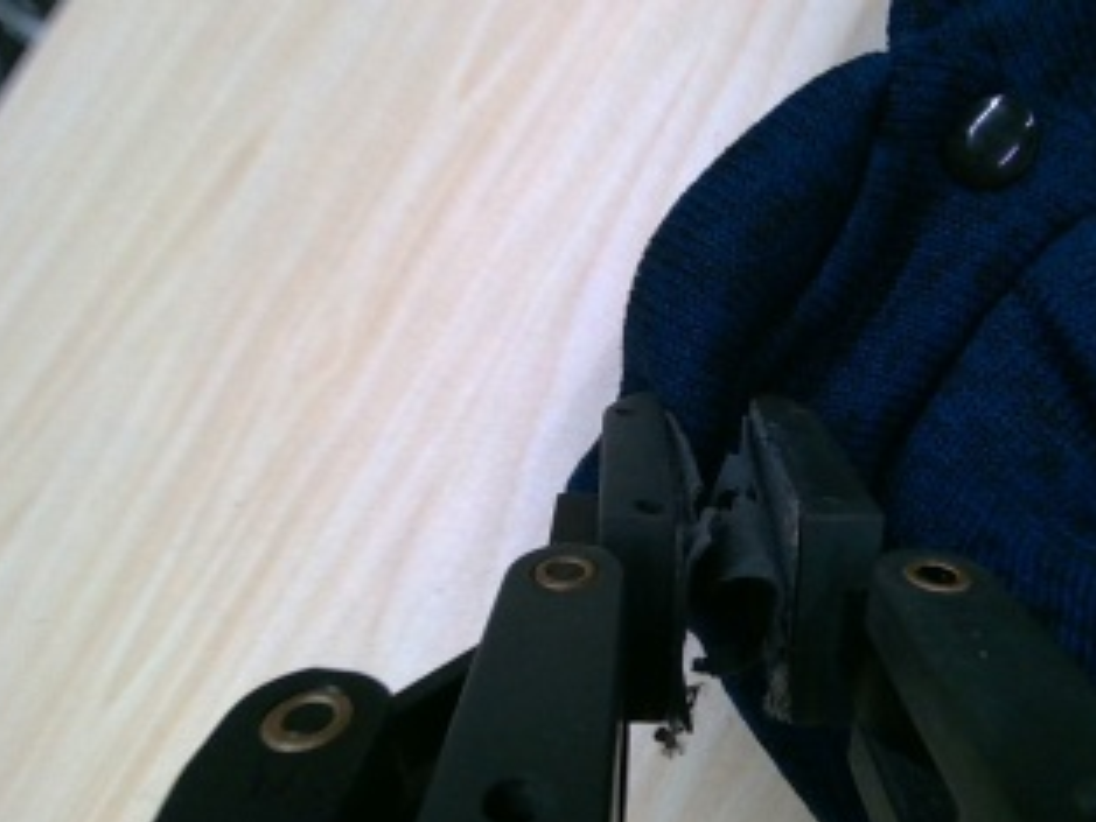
From this photo, how wide is the dark button at x=989, y=138?

I'd estimate 12 mm.

How far away from the viewer does the dark button at x=989, y=138 sit?

Maybe 116 mm.

